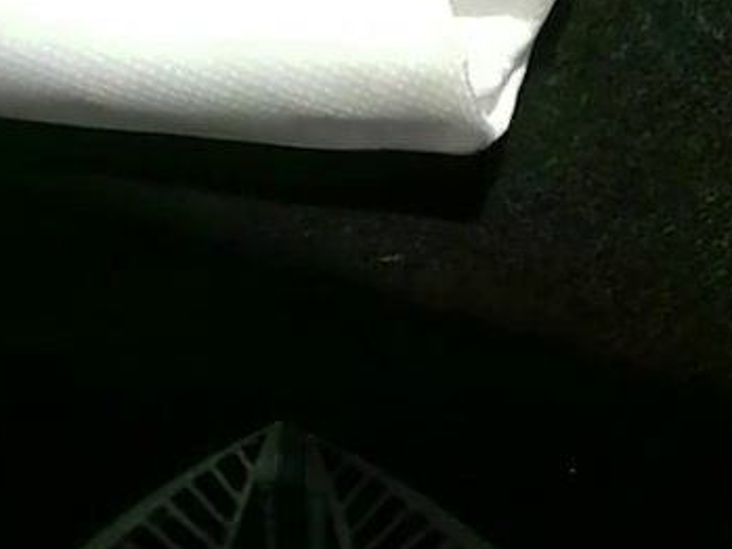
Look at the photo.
(1) Would the dark counter @ (615, 237) be more than 31 centimetres from the camera in this shot?
Solution: No.
(2) What is the depth value of pixel (235, 55)? (in cm)
Solution: 14.5 centimetres.
(3) Which object lies further away from the lens, pixel (330, 51) or pixel (544, 195)?
Solution: Pixel (544, 195).
(4) How much is the distance from the dark counter @ (615, 237) to pixel (556, 179)? (in cm)
Solution: 1.6 centimetres.
(5) What's the z-distance of pixel (231, 275) from the camera? (in cm)
Solution: 17.2 centimetres.
(6) Quick one: depth of pixel (313, 118)? (in cm)
Solution: 15.0 centimetres.
(7) What's the z-distance of pixel (391, 535) from the camera? (in cm)
Solution: 11.0 centimetres.
(8) Give me the depth of pixel (556, 179). (in cm)
Solution: 17.7 centimetres.
